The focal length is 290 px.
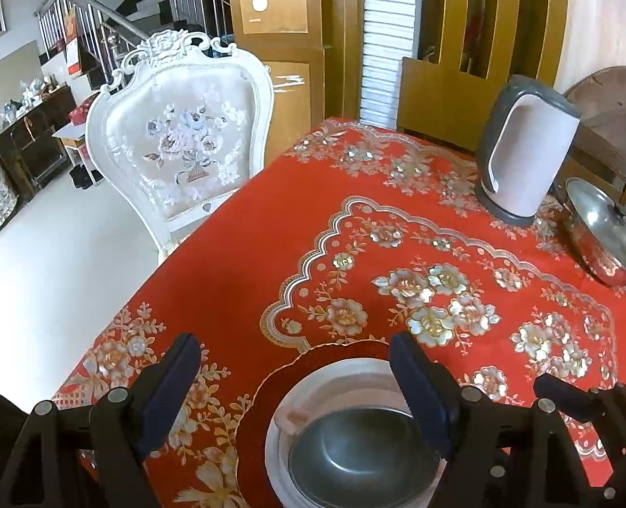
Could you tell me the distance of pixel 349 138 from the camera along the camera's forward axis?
0.611m

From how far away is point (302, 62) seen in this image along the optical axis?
89.9 centimetres

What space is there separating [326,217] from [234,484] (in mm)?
373

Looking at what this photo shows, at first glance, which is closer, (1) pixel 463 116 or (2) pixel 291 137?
(1) pixel 463 116

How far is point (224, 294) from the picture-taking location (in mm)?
348

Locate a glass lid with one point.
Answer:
[605, 240]

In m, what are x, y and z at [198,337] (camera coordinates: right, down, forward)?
(-0.132, 0.097, 0.308)

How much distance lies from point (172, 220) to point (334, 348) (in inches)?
26.39

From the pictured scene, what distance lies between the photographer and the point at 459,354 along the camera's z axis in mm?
295

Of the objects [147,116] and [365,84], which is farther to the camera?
[365,84]

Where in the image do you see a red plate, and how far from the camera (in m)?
(256, 419), 0.211 m

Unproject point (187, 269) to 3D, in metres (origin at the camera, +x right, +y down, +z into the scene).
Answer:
(-0.172, 0.021, 0.372)

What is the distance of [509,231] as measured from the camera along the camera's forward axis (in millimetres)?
430

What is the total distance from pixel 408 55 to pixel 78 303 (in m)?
1.897

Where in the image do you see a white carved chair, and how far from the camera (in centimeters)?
(181,142), 64.4 centimeters

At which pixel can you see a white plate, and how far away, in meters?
(274, 448), 0.178 meters

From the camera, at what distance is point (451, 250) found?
39.8cm

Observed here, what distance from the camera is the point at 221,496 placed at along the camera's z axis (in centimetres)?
19.5

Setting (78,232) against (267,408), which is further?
(78,232)

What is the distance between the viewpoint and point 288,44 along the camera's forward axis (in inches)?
33.91

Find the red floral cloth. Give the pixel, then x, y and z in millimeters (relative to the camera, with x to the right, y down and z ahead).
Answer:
(403, 231), at (136, -34, 422)

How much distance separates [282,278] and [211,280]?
0.307 feet
